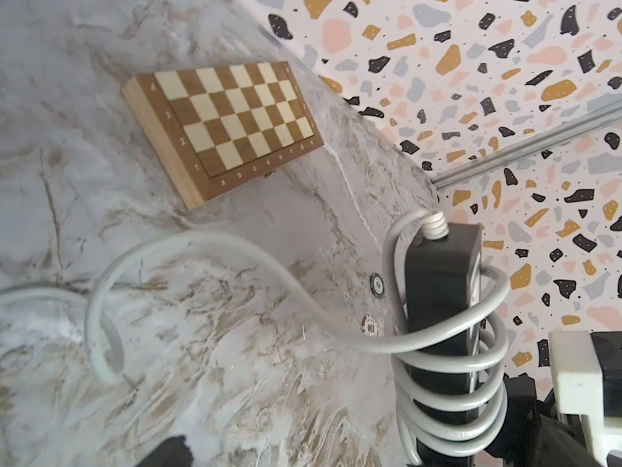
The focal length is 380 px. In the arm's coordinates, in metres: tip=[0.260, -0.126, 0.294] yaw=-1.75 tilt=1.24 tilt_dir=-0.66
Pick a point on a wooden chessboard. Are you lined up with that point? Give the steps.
Wooden chessboard: at (227, 122)
Where the gripper would land if it went straight down: (3, 464)
Offset right in the image ≈ 0.071 m
Offset up in the image ≈ 0.311 m
Image right, in the arm's axes = (cos(yaw), sin(yaw)) = (cos(-1.75), sin(-1.75)) = (-0.178, -0.984)
Image up, in the arm's axes = (-sin(yaw), cos(yaw)) = (0.984, -0.178)
Move = offset right * image right + offset up * image up = 0.071 * (-0.178, -0.984) + 0.311 * (0.984, -0.178) = (0.293, -0.125) m
New position = tip + move = (0.260, -0.126) + (0.293, -0.125) = (0.553, -0.251) m
Distance to move = sqrt(0.293^2 + (-0.125)^2) = 0.319 m
Lined up (within 0.02 m)? 0.319 >= 0.02, so no
